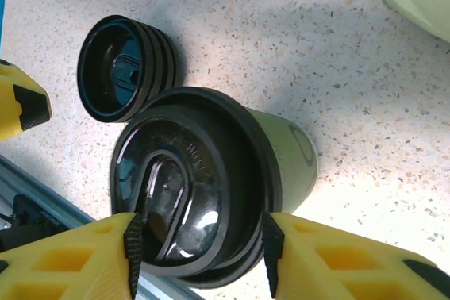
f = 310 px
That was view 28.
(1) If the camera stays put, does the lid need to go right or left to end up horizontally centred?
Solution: Right
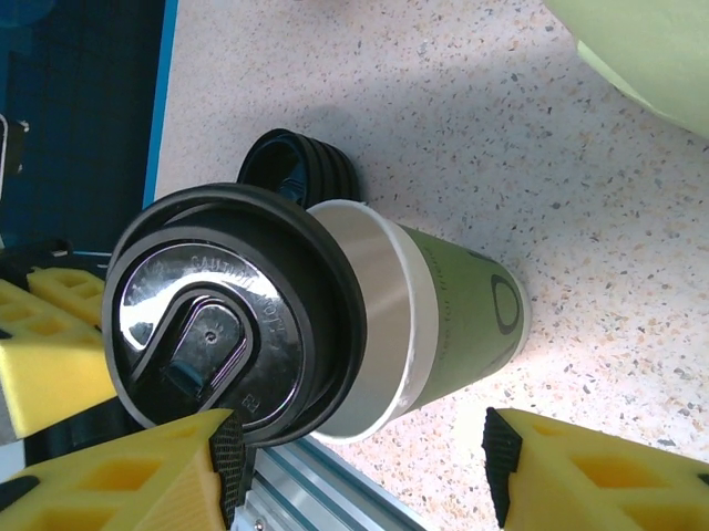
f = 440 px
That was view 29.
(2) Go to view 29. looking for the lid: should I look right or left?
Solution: Left
